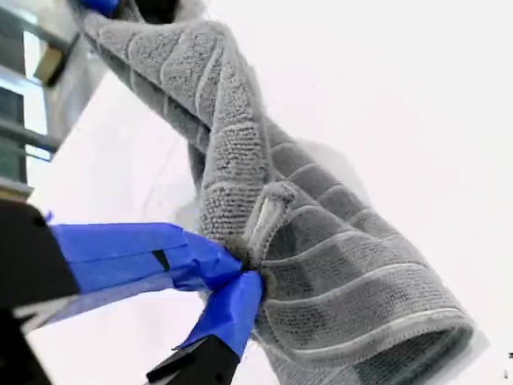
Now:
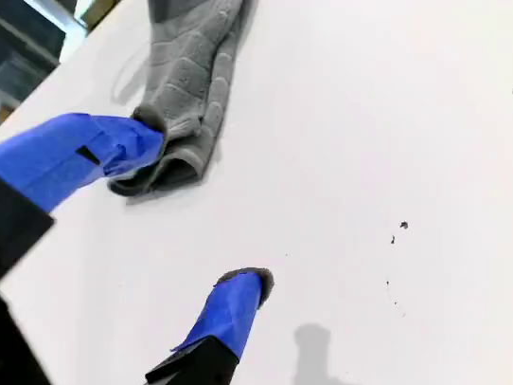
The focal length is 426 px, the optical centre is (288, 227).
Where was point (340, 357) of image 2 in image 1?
out of view
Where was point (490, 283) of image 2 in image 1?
out of view
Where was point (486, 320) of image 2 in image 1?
out of view
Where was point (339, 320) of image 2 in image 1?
out of view
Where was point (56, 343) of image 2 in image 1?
out of view
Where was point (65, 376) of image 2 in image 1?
out of view
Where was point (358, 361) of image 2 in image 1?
out of view
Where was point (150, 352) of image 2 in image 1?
out of view
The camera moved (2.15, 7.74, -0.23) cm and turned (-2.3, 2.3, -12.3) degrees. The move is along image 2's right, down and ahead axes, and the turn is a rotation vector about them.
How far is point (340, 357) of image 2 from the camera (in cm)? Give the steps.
Match in image 1: out of view, so can't triangulate
Depth ≈ 17.5 cm
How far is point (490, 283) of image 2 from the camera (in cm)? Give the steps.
Match in image 1: out of view, so can't triangulate
Depth ≈ 15.3 cm
